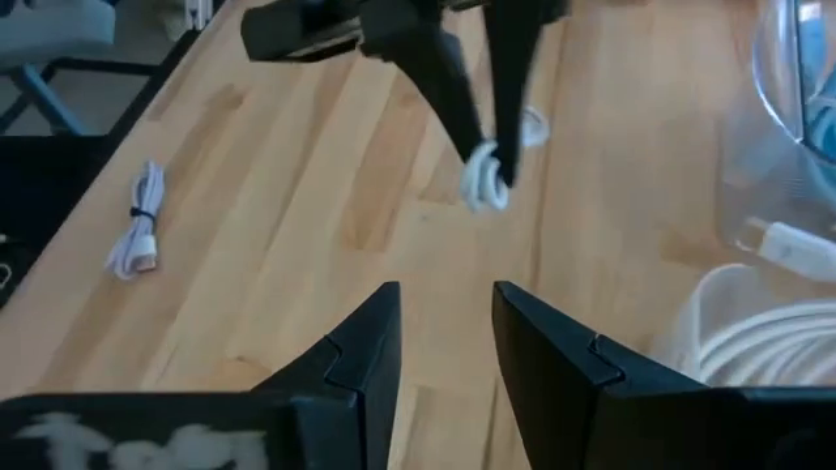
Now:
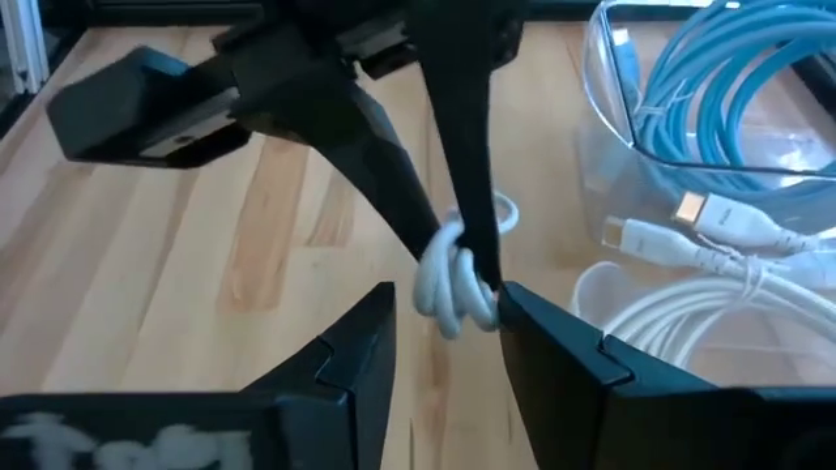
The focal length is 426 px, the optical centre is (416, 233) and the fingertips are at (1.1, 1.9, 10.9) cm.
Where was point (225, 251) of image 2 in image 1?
[344, 193]
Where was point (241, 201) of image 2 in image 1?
[363, 149]
